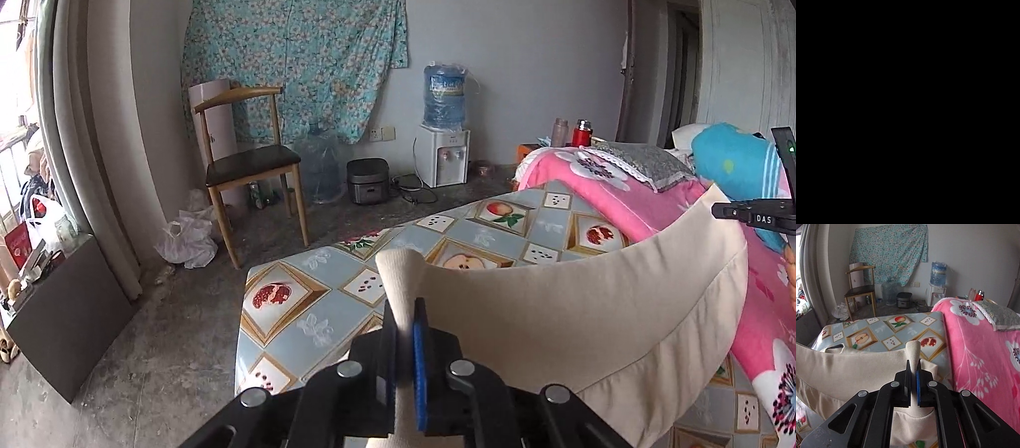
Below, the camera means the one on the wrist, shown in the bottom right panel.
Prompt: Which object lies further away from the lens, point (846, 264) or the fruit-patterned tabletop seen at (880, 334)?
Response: point (846, 264)

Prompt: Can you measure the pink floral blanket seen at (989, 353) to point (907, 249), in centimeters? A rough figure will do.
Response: approximately 181 centimeters

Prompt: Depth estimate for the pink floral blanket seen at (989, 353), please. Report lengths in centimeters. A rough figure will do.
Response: approximately 34 centimeters

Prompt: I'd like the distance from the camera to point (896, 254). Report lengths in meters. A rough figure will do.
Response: approximately 1.37 meters

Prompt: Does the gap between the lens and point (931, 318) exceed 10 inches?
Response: yep

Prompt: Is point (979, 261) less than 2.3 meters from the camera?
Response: yep

